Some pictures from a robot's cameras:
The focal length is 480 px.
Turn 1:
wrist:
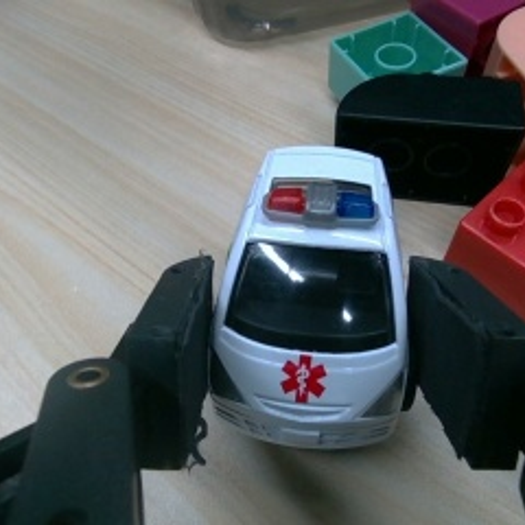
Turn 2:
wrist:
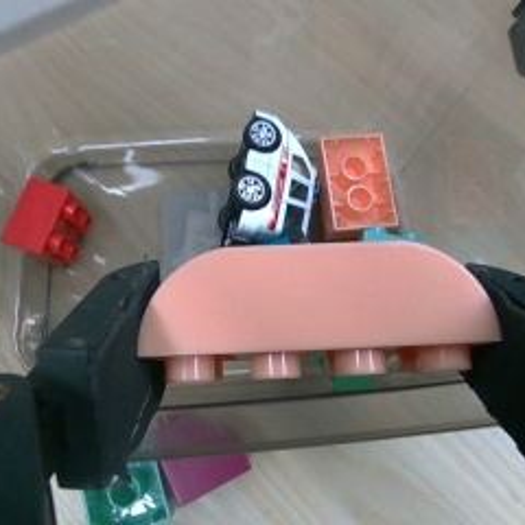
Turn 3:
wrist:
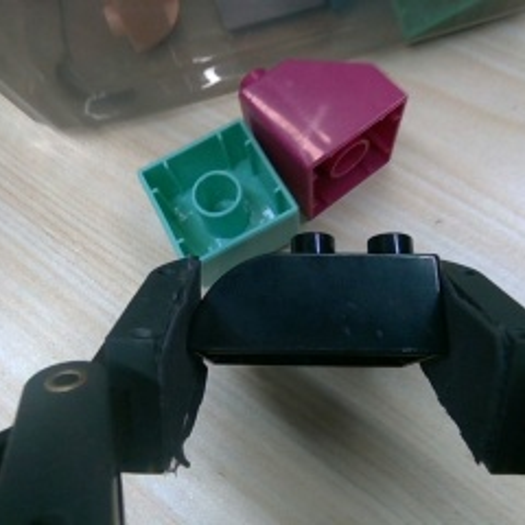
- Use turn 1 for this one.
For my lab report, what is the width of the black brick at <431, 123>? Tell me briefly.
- That'd be about 4.7 cm.
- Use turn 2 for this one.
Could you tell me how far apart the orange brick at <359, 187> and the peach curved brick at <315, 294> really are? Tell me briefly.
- Straight line: 16.7 cm.
